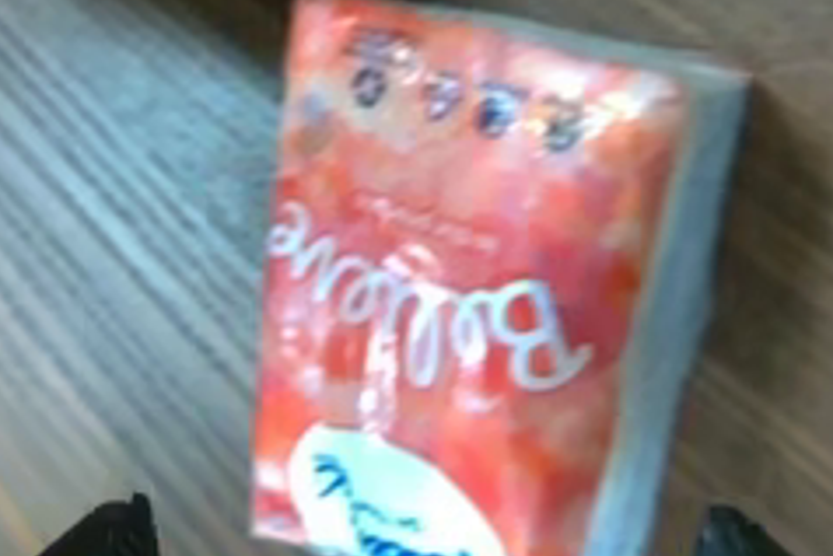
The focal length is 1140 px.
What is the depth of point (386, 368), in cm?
13.2
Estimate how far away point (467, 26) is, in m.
0.128
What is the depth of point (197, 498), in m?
0.206
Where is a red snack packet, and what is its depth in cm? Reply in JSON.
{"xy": [505, 145], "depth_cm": 12.3}
